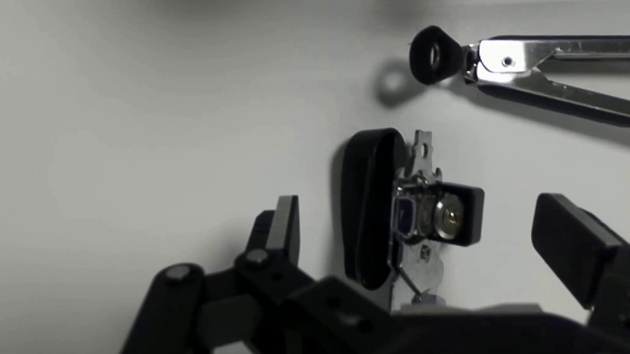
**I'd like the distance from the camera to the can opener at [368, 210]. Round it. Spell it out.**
nineteen centimetres

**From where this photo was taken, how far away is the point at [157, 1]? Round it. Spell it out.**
twenty centimetres

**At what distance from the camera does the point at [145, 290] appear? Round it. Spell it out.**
twenty-one centimetres

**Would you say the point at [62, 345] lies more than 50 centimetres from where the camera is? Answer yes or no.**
no

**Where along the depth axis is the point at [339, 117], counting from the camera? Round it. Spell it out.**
twenty-one centimetres

